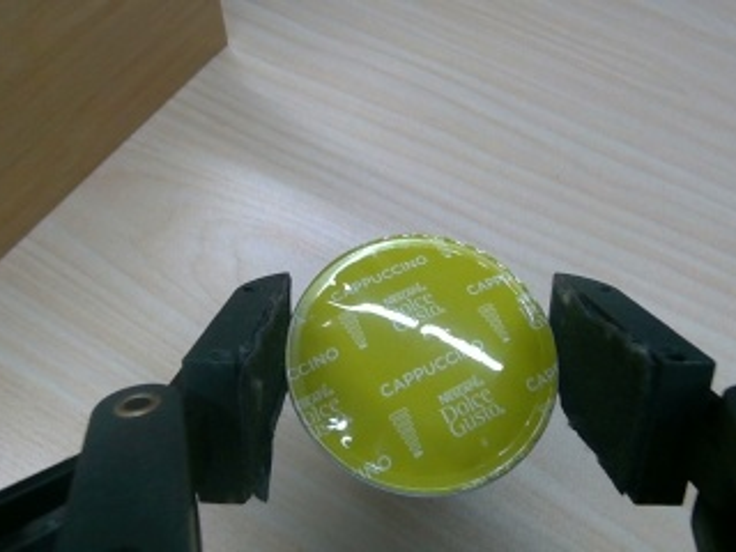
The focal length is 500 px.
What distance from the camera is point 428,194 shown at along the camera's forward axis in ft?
0.611

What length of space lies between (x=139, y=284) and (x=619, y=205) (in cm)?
17.6

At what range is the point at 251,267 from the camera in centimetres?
16.7

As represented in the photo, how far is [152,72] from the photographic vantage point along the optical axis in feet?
0.599

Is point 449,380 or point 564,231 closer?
point 449,380

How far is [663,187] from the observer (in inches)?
7.74

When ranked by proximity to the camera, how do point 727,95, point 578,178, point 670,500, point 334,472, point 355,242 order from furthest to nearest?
point 727,95
point 578,178
point 355,242
point 334,472
point 670,500

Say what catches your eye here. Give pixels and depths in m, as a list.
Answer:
- green cappuccino capsule (419, 359): 0.081 m

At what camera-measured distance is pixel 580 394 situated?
0.085 m

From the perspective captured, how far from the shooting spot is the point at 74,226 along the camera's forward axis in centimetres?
16.9

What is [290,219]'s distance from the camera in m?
0.177

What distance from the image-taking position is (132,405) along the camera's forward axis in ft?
0.213

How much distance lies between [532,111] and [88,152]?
0.172 m

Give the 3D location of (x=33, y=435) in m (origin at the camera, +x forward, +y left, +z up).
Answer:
(0.139, 0.092, -0.044)

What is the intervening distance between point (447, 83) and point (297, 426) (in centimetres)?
15.4

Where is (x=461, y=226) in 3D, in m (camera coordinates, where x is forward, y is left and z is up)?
(0.180, -0.034, 0.018)

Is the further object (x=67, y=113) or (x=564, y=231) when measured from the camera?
(x=564, y=231)

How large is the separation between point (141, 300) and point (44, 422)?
0.042 m
